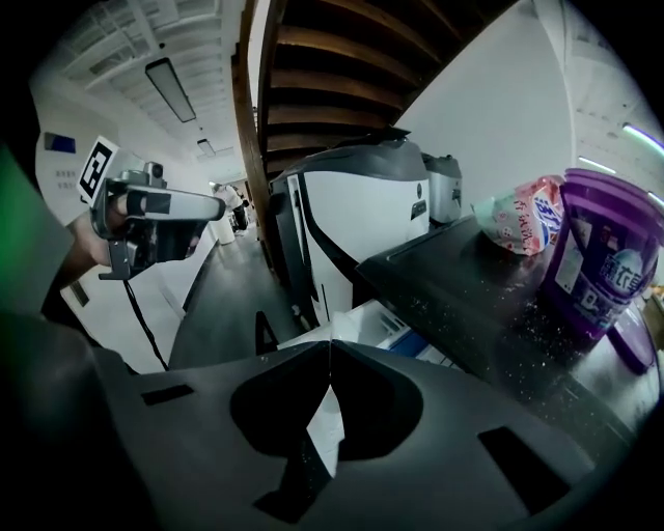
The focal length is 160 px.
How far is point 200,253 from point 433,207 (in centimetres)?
350.5

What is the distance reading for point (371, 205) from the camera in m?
0.406

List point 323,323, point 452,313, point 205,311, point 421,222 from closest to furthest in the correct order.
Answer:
1. point 452,313
2. point 421,222
3. point 323,323
4. point 205,311

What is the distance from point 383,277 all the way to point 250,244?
141.45 inches

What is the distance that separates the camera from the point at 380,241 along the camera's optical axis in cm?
44.7

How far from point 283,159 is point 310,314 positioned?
1.437 meters

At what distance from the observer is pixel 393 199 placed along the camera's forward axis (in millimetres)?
404

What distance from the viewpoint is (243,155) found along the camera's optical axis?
1043 mm

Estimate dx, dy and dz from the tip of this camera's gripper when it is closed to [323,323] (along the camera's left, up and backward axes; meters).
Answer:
(0.030, -0.252, -0.676)

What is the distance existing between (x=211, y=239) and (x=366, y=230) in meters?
4.047

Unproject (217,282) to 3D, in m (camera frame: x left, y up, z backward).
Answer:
(1.637, -0.265, -1.980)

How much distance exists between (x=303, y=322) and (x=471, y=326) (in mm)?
1137

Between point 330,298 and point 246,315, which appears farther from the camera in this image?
point 246,315

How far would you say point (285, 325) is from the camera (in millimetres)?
1217

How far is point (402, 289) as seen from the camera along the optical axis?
0.574 ft

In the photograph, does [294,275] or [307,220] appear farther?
[294,275]

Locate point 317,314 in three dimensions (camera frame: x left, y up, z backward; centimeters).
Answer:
(6.3, -25.9, -77.9)

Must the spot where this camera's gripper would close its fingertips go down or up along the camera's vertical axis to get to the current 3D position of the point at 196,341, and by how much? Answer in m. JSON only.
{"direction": "down", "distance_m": 0.662}

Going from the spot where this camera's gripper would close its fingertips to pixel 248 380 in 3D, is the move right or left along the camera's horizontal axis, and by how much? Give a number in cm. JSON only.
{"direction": "left", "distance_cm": 2.6}

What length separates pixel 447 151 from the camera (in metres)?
0.947

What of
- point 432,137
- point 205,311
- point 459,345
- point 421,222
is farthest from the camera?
point 205,311

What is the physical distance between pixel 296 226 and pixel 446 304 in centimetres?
58.8

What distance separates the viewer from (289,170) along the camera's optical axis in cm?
54.0

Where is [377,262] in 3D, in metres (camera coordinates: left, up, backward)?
(-0.071, 0.002, -0.233)

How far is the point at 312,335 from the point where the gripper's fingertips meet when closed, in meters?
0.092

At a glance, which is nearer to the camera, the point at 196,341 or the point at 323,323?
the point at 323,323

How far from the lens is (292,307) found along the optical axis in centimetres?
138.4
